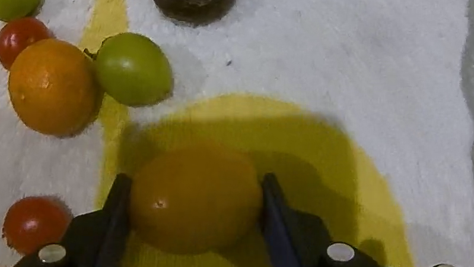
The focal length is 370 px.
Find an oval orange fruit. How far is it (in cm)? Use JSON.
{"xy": [53, 91], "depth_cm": 13.1}
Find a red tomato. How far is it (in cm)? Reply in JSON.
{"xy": [24, 31], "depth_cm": 15.3}
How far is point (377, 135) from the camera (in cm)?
12.6
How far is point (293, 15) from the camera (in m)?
0.150
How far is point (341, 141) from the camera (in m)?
0.130
